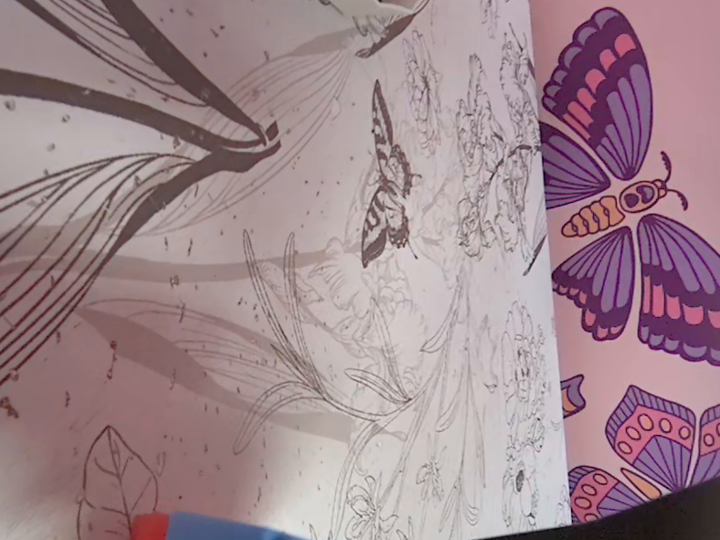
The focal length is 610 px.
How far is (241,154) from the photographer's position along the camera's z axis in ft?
0.719

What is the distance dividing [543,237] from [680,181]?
13.0 cm

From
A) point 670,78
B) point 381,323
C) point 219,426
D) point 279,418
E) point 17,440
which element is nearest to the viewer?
point 17,440

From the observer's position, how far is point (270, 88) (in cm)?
24.0

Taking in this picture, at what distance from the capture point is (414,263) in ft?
1.157

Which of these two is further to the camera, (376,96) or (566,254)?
(566,254)

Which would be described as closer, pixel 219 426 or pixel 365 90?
pixel 219 426

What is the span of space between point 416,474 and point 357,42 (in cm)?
20.8

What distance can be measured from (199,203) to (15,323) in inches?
3.04

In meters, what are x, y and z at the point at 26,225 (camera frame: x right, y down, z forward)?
(-0.081, -0.011, 0.137)

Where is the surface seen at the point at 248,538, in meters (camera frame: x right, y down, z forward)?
(-0.017, 0.037, 0.086)

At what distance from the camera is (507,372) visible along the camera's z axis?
0.500 meters

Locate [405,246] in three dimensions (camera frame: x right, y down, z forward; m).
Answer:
(0.020, -0.011, 0.345)

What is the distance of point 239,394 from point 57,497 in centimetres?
7.7

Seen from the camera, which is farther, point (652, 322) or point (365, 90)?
point (652, 322)

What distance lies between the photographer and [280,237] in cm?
23.7

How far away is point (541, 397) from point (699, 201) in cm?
22.7

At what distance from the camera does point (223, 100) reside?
0.698 feet

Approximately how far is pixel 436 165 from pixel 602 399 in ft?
1.329

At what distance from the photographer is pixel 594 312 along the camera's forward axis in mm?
694

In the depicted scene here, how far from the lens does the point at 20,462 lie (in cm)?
12.8

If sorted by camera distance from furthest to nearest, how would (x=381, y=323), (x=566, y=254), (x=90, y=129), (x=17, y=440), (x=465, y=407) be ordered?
(x=566, y=254) > (x=465, y=407) > (x=381, y=323) > (x=90, y=129) > (x=17, y=440)

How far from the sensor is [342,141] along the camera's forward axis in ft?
0.952
